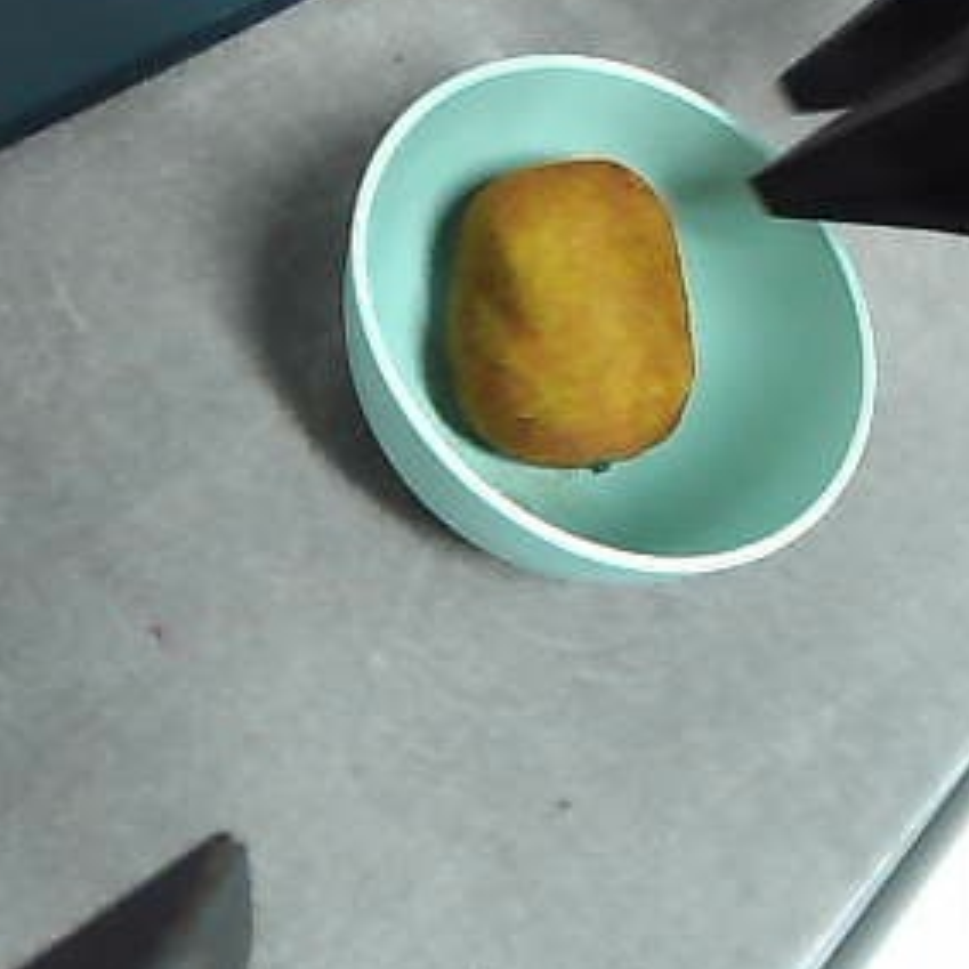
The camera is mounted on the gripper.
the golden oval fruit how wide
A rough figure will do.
0.05 m
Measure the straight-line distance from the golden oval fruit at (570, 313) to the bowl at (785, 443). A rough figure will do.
0.06 m
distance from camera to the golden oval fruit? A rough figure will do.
0.33 m
